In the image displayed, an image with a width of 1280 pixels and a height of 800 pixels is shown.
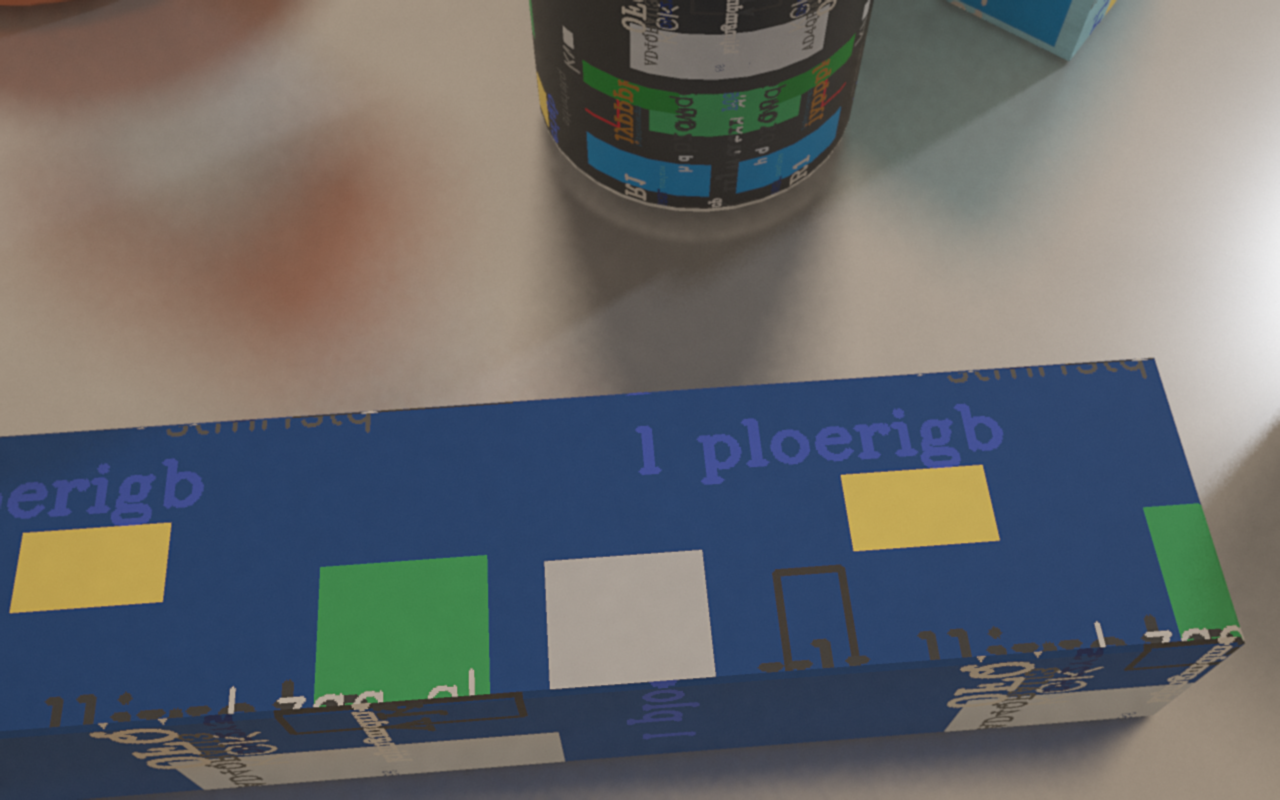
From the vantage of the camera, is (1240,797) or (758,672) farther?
(1240,797)

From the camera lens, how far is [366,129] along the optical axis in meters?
0.27

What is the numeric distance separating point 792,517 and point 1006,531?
1.20 inches

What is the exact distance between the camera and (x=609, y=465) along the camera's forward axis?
0.19 m

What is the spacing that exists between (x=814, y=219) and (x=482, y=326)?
70 millimetres

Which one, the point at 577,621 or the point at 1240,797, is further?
the point at 1240,797

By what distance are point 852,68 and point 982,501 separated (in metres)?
0.10

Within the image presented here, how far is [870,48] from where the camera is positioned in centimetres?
28.0

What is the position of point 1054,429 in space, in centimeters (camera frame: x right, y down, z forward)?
(6.2, 0.4, 19.1)

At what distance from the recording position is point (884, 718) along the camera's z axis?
0.20 meters

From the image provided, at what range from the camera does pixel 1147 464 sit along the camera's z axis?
7.42 inches

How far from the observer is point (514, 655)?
17.5 cm

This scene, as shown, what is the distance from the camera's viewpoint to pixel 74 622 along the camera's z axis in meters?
0.18

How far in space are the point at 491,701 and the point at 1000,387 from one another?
0.09 metres

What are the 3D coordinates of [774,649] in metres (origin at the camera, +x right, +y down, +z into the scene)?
(0.018, 0.034, 0.175)

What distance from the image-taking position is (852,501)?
186 millimetres

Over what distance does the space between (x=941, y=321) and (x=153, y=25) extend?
0.18m

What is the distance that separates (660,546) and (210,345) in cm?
10.9

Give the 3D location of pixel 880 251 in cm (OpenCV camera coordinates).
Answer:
(4.8, -2.9, 25.4)

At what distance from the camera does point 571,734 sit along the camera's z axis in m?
0.19
